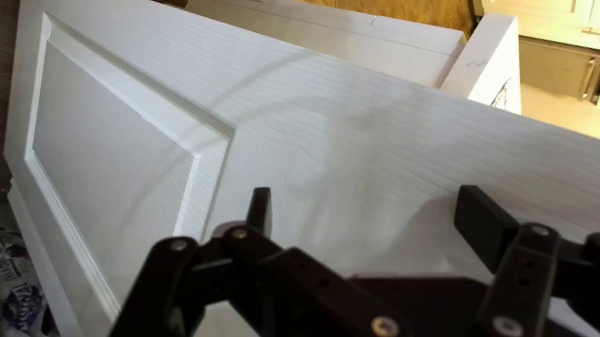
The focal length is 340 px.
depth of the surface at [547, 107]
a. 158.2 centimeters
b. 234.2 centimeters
b
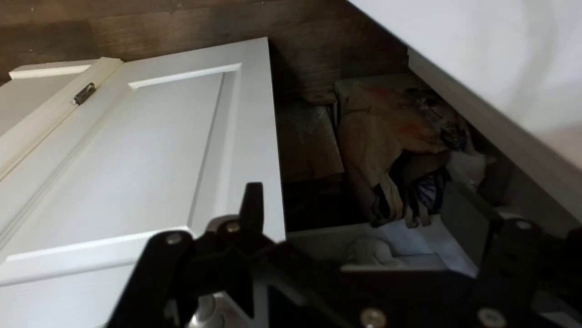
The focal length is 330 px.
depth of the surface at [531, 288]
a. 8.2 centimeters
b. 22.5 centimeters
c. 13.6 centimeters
a
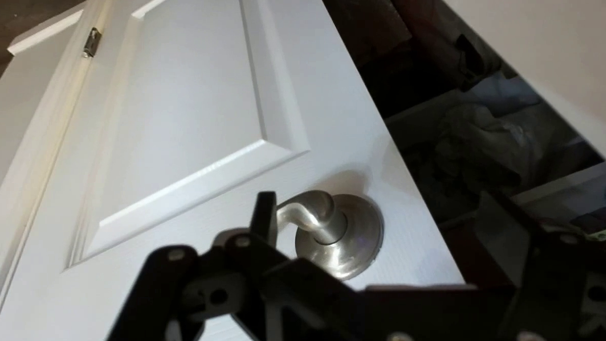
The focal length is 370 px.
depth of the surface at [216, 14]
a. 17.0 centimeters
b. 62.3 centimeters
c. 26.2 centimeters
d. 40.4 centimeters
b
